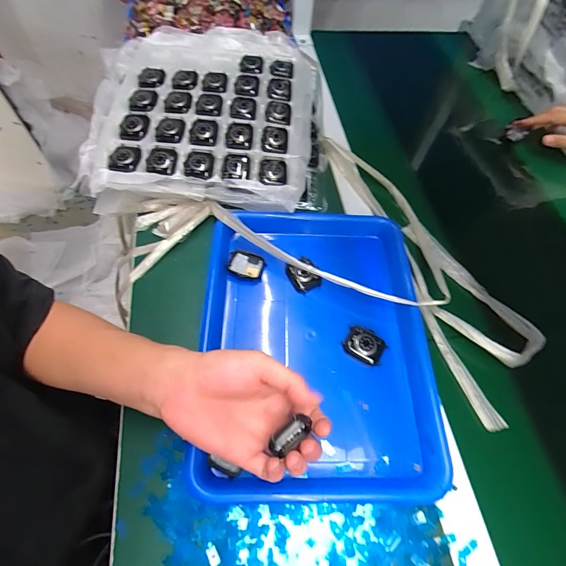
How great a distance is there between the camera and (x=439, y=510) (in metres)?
0.325

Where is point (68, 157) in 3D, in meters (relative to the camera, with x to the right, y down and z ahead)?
(-0.822, -0.482, 1.301)

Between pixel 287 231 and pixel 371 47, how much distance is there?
2.162ft

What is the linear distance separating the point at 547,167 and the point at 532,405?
0.766 m

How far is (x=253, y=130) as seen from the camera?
47.7 cm

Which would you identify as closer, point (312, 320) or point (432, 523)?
point (432, 523)

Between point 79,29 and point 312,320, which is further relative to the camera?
point 79,29

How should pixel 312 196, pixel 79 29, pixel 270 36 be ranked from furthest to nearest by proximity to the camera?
pixel 79 29
pixel 270 36
pixel 312 196

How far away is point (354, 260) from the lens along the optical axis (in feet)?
1.641

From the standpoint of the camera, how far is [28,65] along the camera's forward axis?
1.124 meters

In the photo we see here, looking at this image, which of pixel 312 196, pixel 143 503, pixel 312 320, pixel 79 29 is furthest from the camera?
pixel 79 29

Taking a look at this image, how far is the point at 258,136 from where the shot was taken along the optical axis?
474mm

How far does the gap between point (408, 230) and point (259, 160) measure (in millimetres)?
236

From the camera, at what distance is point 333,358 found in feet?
1.278

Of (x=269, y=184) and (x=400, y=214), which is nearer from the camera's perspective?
(x=269, y=184)

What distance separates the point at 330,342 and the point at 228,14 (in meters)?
0.682

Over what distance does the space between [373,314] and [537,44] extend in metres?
0.643

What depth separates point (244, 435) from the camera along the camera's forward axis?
276 mm

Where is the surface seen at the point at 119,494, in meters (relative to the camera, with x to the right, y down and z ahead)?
(-0.155, 0.201, 0.322)

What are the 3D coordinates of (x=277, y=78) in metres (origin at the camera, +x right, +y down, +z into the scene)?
(-0.008, -0.321, 0.533)

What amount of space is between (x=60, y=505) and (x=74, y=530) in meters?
0.036

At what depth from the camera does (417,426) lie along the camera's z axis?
35.9 centimetres

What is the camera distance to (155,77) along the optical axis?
529 mm
